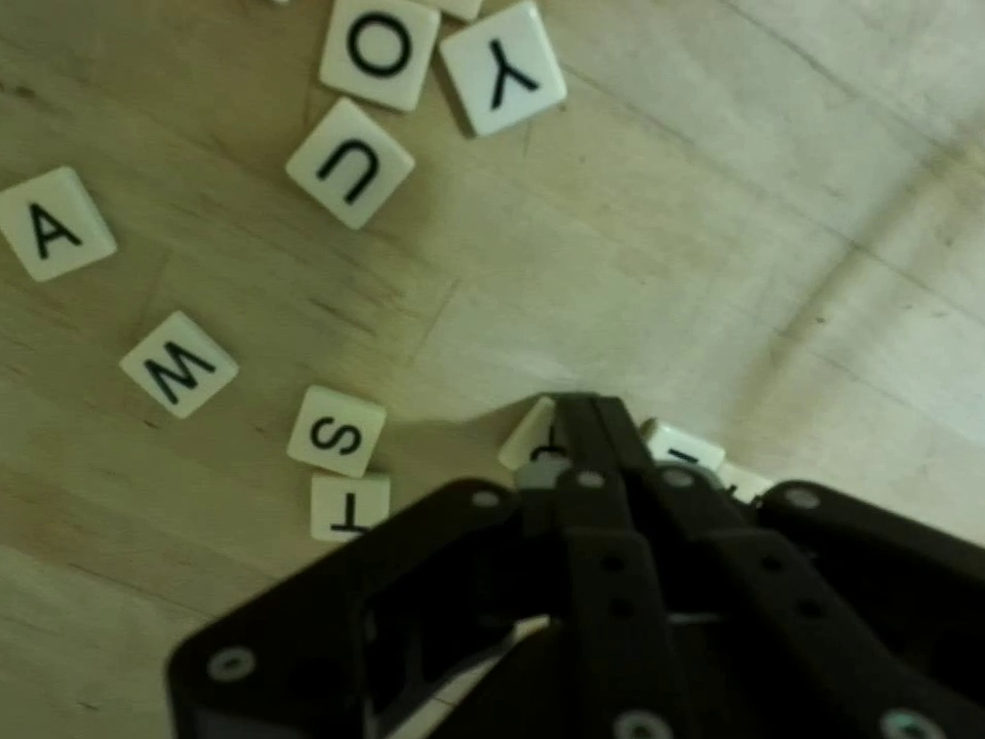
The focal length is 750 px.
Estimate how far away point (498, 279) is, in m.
0.160
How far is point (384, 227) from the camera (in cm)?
15.5
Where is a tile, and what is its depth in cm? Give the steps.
Position in the image: (45, 214)
Endpoints: (10, 246), (93, 204)
Size in the image = sqrt((93 - 10)^2 + (246 - 204)^2) = 93 px
True size: about 2.0 cm
Depth = focal length * true size / size in the image = 750 * 2.0 / 93 = 16.1 cm
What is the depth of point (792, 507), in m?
0.118
